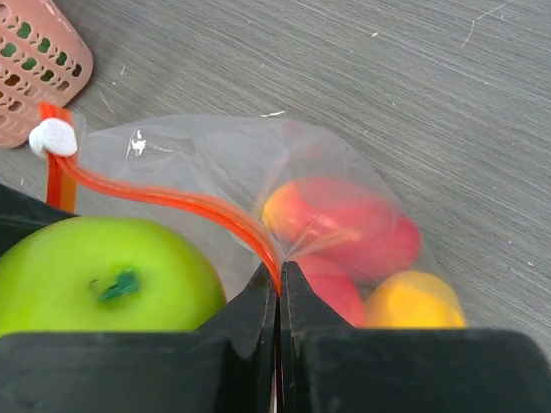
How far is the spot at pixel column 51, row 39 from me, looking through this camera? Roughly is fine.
Approximately 380 mm

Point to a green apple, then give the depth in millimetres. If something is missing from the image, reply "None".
column 100, row 267, 104 mm

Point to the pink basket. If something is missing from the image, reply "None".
column 15, row 72

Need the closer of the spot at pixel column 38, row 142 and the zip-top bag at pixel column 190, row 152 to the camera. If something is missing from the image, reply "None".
The spot at pixel column 38, row 142

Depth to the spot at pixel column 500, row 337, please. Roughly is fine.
Approximately 33 mm

